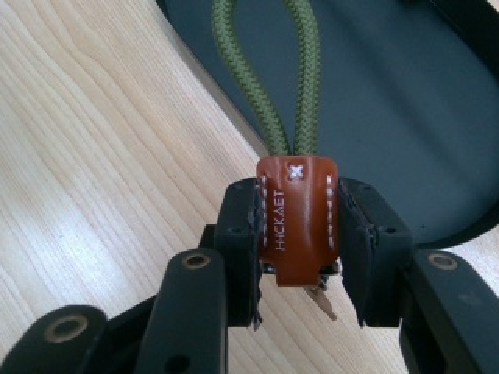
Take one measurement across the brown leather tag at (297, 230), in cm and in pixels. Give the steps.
True size ≈ 3.7 cm
Edge pixels: (297, 156), (297, 285)
Size in pixels = 285 − 156 = 129 px
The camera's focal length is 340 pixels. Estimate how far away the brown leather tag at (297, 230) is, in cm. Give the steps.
Distance = focal length × true size ÷ size in pixels = 340 × 3.7 ÷ 129 = 9.8 cm
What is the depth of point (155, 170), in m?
0.234
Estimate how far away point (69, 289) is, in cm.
22.8
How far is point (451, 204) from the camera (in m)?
0.213
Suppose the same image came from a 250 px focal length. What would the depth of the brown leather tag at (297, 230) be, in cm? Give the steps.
Distance = focal length × true size ÷ size in pixels = 250 × 3.7 ÷ 129 = 7.2 cm
